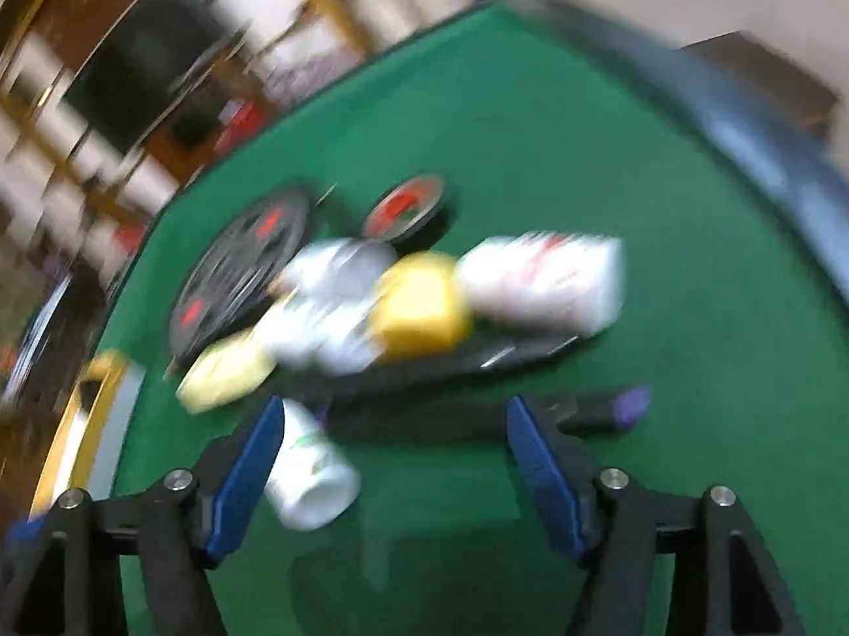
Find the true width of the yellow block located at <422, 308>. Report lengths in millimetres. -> 47 millimeters
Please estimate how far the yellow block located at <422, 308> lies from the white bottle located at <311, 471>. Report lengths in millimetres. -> 90 millimeters
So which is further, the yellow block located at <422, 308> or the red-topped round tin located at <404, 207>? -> the red-topped round tin
